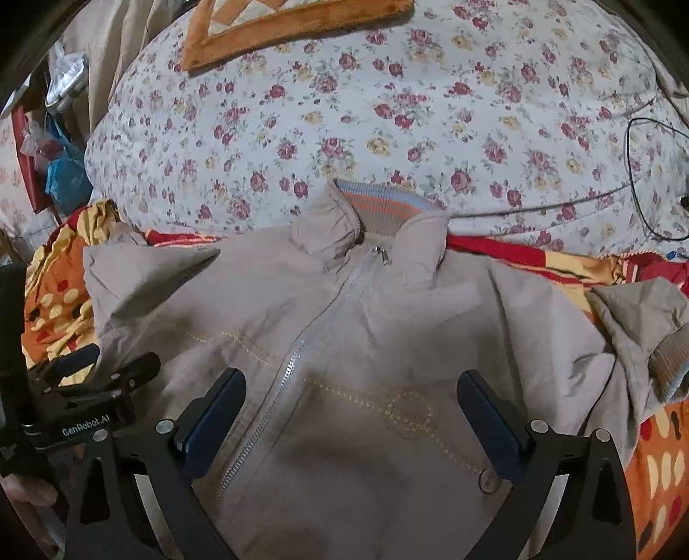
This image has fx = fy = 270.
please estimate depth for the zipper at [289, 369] 173 mm.
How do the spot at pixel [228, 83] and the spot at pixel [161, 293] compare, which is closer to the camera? The spot at pixel [161, 293].
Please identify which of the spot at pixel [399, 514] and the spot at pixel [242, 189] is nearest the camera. The spot at pixel [399, 514].
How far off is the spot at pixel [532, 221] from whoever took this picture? 256 mm.
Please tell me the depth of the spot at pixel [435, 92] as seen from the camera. 254 mm.
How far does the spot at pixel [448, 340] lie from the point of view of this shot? 178 mm.
